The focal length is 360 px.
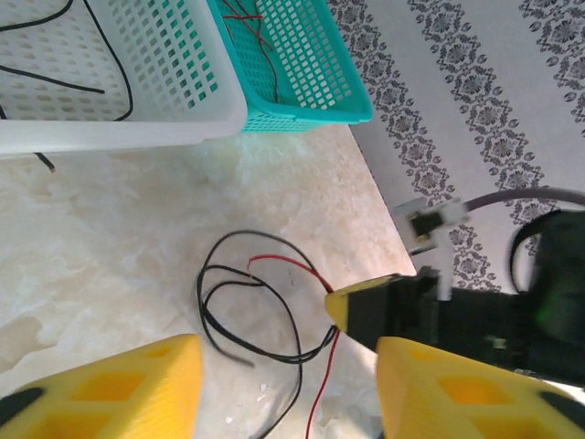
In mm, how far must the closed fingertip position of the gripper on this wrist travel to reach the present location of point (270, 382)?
289

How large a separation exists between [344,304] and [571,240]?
0.16 metres

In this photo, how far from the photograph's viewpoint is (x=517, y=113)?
579mm

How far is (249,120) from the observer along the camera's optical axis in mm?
383

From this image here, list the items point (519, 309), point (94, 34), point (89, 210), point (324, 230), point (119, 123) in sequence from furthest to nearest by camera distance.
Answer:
point (324, 230)
point (94, 34)
point (89, 210)
point (519, 309)
point (119, 123)

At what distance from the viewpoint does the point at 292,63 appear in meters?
0.55

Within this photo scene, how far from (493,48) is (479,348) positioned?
53.5 centimetres

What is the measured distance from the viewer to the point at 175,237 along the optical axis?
1.103 ft

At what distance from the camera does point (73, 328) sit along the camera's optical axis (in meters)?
0.25

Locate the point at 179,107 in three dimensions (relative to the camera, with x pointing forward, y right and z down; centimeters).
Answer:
(32.4, -9.7, -10.4)

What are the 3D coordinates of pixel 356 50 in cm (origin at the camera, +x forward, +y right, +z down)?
(71.1, 13.8, -34.1)

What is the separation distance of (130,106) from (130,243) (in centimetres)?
13.5

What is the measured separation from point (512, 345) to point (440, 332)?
0.05 meters

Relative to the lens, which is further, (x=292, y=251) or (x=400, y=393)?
(x=292, y=251)

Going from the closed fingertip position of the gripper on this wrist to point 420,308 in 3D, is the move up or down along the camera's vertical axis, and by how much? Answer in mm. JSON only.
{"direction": "down", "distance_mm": 29}

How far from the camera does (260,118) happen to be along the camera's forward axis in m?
0.38

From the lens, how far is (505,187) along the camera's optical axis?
61.5 cm

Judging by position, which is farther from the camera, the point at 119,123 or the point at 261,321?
the point at 261,321

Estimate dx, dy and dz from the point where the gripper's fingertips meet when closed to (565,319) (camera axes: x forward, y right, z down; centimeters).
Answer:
(10.8, 15.8, 2.1)

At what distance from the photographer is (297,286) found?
0.43 metres

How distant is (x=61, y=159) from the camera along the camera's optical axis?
287mm

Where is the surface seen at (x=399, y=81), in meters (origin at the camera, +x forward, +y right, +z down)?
(0.677, 0.215, -0.266)

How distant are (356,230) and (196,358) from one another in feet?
1.64

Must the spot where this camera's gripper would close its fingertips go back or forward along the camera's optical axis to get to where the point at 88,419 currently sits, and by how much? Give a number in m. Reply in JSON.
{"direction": "back", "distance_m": 0.034}

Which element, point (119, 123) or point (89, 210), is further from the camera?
point (89, 210)

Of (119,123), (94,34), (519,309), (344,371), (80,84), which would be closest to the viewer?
(119,123)

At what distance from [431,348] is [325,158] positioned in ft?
1.69
